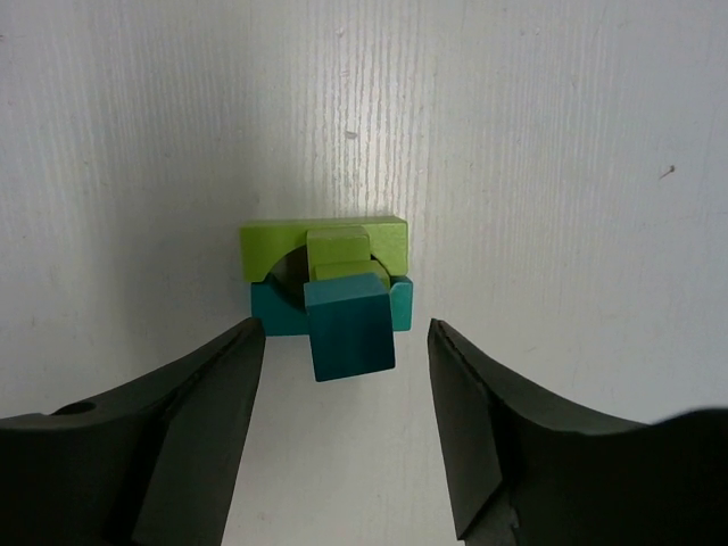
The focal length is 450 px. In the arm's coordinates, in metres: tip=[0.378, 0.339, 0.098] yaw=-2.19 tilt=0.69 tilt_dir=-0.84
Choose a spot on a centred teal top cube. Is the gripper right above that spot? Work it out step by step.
Centred teal top cube: pixel (350, 324)
Spot straight below the gripper: (345, 329)
Gap right in the picture: about 0.000 m
Gap up in the picture: about 0.006 m
Picture right, in the arm's axes = (cos(yaw), sin(yaw)) = (cos(-2.19), sin(-2.19)) = (-0.580, -0.814)
Picture up, in the arm's axes = (-sin(yaw), cos(yaw)) = (0.814, -0.580)
Move = gap right * picture right + gap up * picture up = 0.000 * (-0.580, -0.814) + 0.006 * (0.814, -0.580) = (0.005, -0.003) m
Target = tip + move = (0.378, 0.339) + (0.005, -0.003) = (0.383, 0.336) m
Length of the move = sqrt(0.005^2 + (-0.003)^2) = 0.006 m
Lined up (within 0.02 m)? 0.006 < 0.02, so yes
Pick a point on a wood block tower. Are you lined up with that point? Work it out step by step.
Wood block tower: pixel (330, 298)
Spot straight below the gripper: (345, 329)
Gap right in the picture: about -0.006 m
Gap up in the picture: about 0.013 m
Picture right, in the arm's axes = (cos(yaw), sin(yaw)) = (cos(-2.19), sin(-2.19)) = (-0.580, -0.814)
Picture up, in the arm's axes = (-sin(yaw), cos(yaw)) = (0.814, -0.580)
Move = gap right * picture right + gap up * picture up = -0.006 * (-0.580, -0.814) + 0.013 * (0.814, -0.580) = (0.014, -0.003) m
Target = tip + move = (0.378, 0.339) + (0.014, -0.003) = (0.392, 0.336) m
Length of the move = sqrt(0.014^2 + (-0.003)^2) = 0.014 m
Lined up (within 0.02 m)? 0.014 < 0.02, so yes
